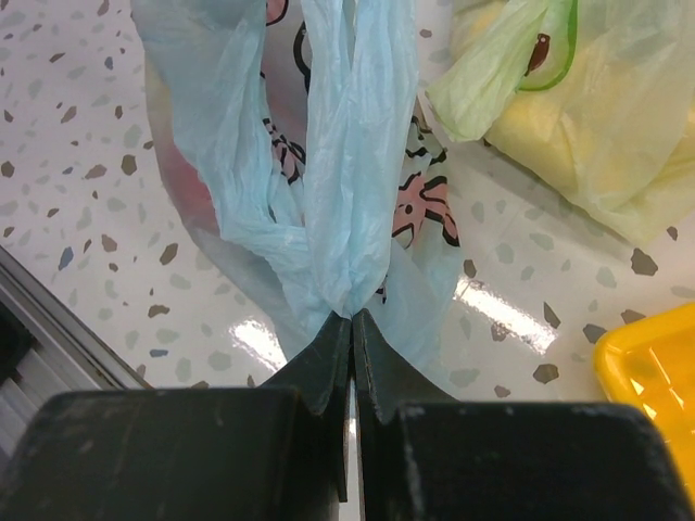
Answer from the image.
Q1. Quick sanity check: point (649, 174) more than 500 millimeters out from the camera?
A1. No.

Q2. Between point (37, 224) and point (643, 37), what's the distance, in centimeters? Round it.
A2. 47 centimeters.

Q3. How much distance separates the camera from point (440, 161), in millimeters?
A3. 318 millimeters.

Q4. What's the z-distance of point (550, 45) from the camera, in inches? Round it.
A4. 9 inches.

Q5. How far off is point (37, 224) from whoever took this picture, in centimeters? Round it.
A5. 39 centimeters.

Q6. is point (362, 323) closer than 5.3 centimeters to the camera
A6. No.

